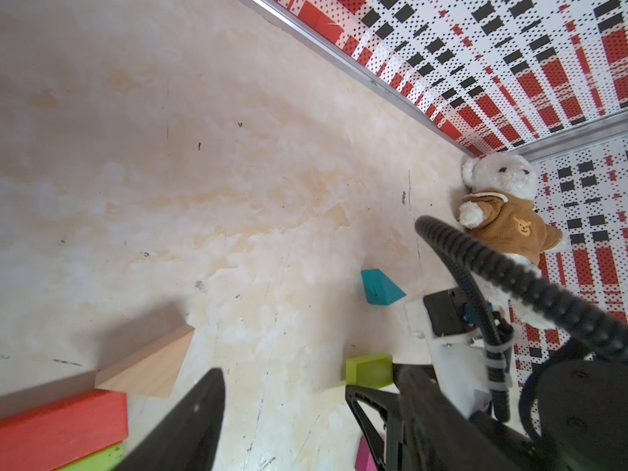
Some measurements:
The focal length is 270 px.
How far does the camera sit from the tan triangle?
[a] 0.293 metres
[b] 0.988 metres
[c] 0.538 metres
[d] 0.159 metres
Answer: [d] 0.159 metres
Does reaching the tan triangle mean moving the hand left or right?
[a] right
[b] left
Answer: [b] left
